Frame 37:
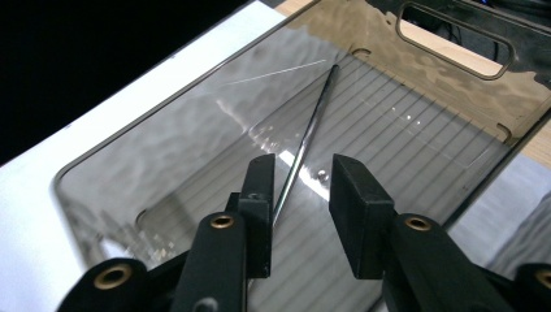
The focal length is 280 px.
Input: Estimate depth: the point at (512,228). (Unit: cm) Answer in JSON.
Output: {"answer_cm": 17.8}
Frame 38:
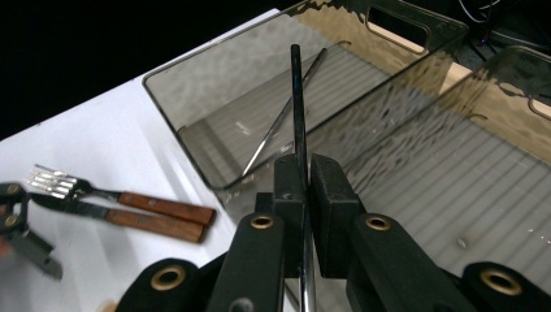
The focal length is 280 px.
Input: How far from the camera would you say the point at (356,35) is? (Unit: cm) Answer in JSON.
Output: {"answer_cm": 36.4}
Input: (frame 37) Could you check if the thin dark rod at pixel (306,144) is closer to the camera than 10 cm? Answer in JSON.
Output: {"answer": false}
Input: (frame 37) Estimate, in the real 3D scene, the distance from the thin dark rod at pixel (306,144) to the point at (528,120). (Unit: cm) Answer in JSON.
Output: {"answer_cm": 15.4}
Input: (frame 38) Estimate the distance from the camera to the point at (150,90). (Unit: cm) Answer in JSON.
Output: {"answer_cm": 25.0}
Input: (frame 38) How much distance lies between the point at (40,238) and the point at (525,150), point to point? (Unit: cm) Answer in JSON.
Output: {"answer_cm": 39.3}
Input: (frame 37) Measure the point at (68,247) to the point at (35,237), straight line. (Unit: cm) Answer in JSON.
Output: {"answer_cm": 3.3}
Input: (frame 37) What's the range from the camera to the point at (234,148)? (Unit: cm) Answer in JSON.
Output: {"answer_cm": 23.5}
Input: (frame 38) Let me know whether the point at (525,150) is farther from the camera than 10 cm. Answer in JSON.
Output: {"answer": true}
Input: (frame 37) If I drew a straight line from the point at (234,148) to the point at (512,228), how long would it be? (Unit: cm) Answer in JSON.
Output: {"answer_cm": 20.0}
